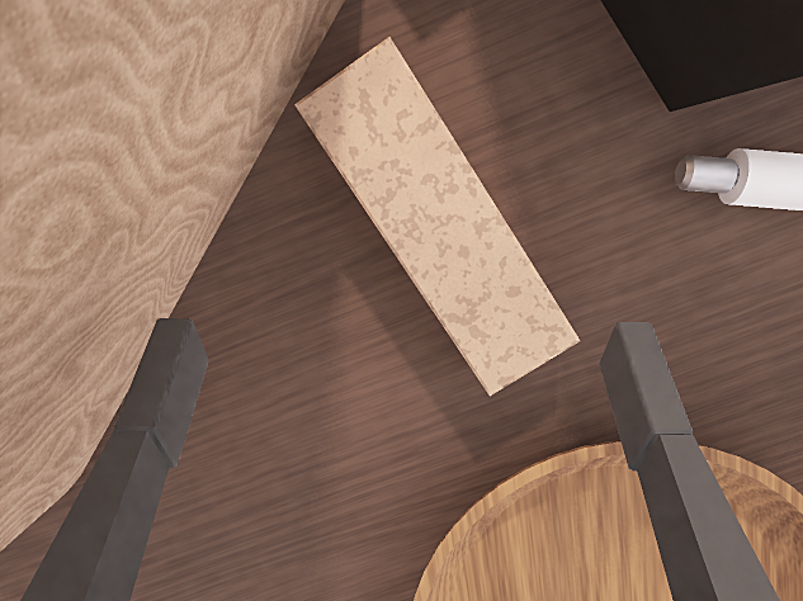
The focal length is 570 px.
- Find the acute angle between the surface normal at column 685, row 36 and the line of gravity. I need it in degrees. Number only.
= 90
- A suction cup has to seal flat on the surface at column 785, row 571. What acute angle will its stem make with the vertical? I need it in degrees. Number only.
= 41
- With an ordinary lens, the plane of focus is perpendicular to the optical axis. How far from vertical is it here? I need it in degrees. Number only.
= 78
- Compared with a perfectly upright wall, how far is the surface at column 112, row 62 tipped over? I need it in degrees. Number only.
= 0
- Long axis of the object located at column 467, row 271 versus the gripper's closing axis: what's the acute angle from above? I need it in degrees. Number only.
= 56
